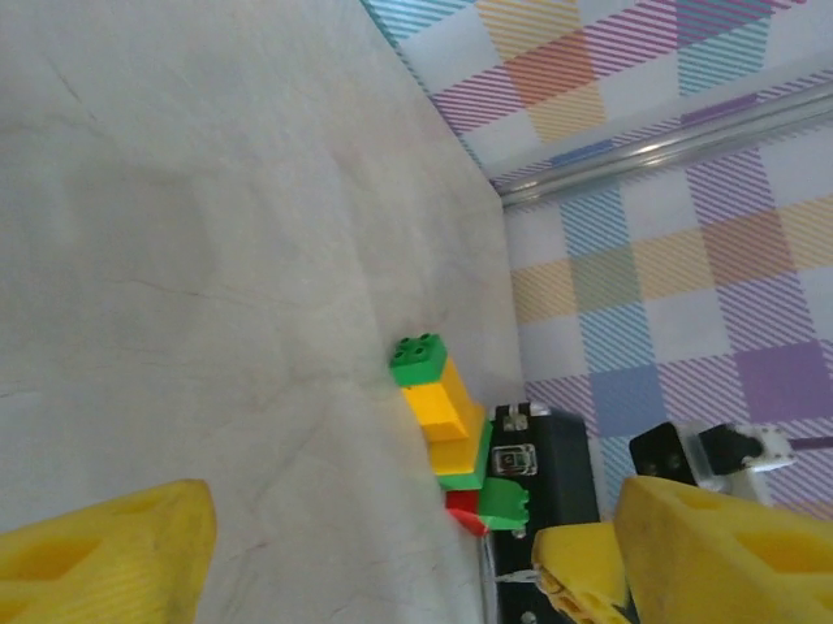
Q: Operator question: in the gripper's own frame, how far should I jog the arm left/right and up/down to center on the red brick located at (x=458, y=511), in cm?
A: right by 3.9 cm, down by 24.1 cm
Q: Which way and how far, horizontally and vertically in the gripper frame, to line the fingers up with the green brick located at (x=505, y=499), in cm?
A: right by 7.6 cm, down by 23.8 cm
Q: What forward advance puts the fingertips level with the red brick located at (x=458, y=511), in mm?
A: 222 mm
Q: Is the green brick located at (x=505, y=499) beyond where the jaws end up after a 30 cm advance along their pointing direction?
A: no
